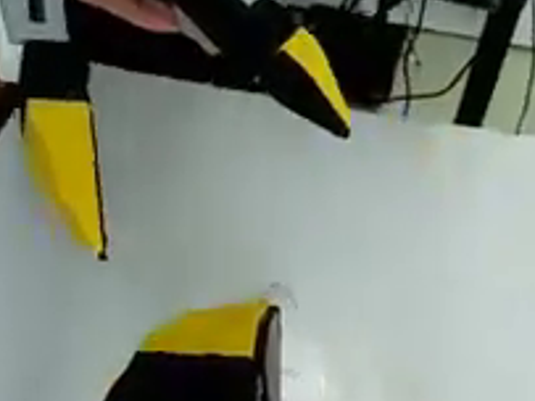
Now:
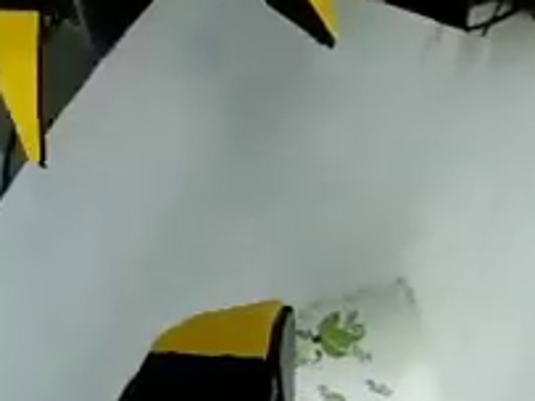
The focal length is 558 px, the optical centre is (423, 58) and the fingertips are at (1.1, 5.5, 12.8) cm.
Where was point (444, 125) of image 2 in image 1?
[296, 174]
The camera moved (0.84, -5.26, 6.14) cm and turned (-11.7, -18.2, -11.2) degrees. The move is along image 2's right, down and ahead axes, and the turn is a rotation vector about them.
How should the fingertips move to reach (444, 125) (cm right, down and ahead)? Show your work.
Same point in image 1: (296, 174)
Lens distortion: small
Corrected for the turn = (296, 174) rotated by (11.7, 18.2, 11.2) degrees = (467, 48)
Shift in y = 48 − 125 = -77 px
Pixels from centre = 48 − 58 = -10 px
Depth = (focal length × move down − pixels from centre × move ahead) / shift = (558 × (-5.26) − (-10) × 6.14) / (-77) = (-2935.08 − (-61.4)) / (-77) = -2873.68 / (-77) = 37.3 cm
Right of the camera = (x − centre x) × depth / focal length = (444 − 423) × 37.3 / 558 = 1.4 cm
Down from the camera = (y − centre y) × depth / focal length = (125 − 58) × 37.3 / 558 = 4.5 cm
From the fingertips = (right, down, depth) − fingertips = (1.4, 4.5, 37.3) − (1.1, 5.5, 12.8) = (0.3, -1.0, 24.5) cm
Between the fingers? no
